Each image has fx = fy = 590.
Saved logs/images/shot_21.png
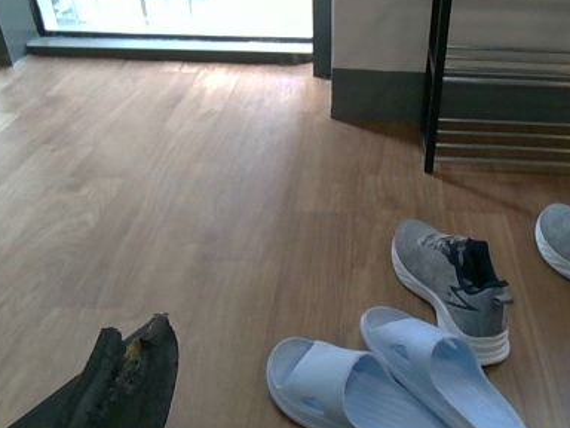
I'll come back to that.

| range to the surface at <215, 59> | 66.8 inches |
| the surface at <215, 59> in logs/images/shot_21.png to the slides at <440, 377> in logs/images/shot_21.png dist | 49.9 inches |
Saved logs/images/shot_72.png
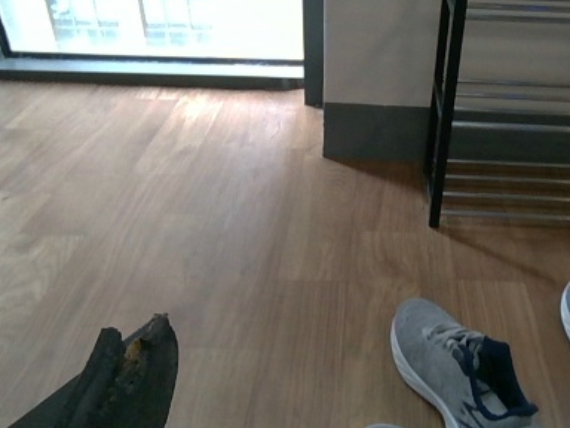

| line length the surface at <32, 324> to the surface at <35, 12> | 48.9 inches |
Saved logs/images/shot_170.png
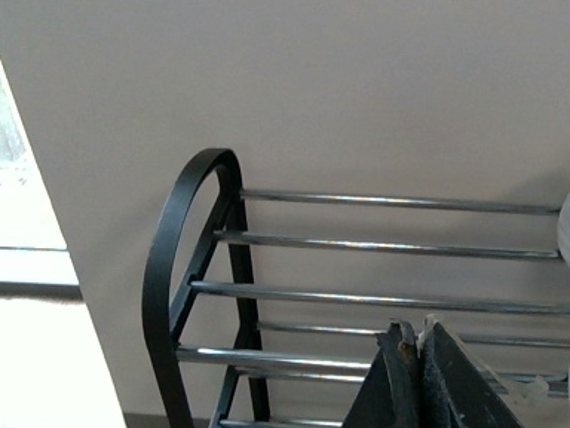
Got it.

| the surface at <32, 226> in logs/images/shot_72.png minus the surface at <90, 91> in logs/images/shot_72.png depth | -20.2 inches |
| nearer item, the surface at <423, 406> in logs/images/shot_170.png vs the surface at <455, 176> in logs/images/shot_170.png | the surface at <423, 406> in logs/images/shot_170.png |
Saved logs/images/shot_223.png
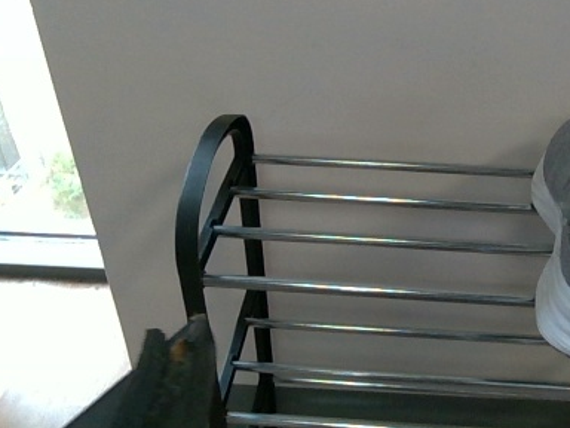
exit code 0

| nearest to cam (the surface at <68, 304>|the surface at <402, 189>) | the surface at <402, 189> |
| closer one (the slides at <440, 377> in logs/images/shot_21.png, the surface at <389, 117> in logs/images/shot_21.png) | the slides at <440, 377> in logs/images/shot_21.png |
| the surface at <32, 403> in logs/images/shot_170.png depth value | 40.0 inches |
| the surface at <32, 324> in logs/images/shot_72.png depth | 32.8 inches |
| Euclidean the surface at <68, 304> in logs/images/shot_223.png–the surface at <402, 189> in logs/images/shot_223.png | 35.2 inches |
